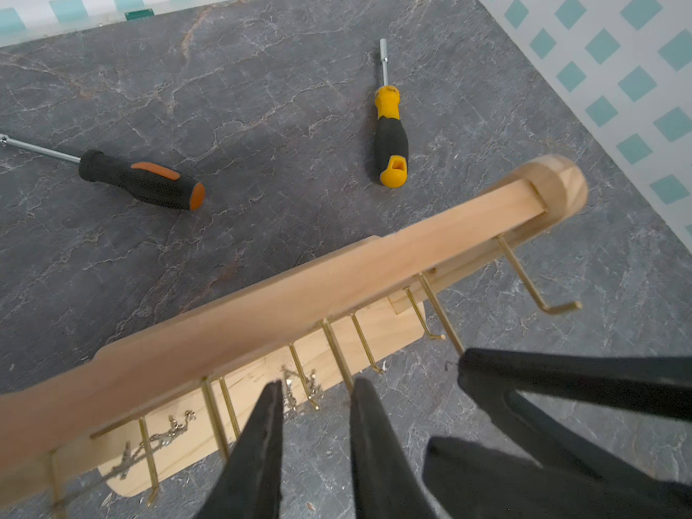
Query: Is the orange-capped screwdriver at (138, 180) less than 17 cm away from the gripper tips or not?
Result: nope
Query: How far to the side of the end effector does the yellow screwdriver at (391, 135) lie?
Result: 7.5 cm right
Query: What advance is still needed to bring the fingertips level with the yellow screwdriver at (391, 135)?
Result: 27.9 cm
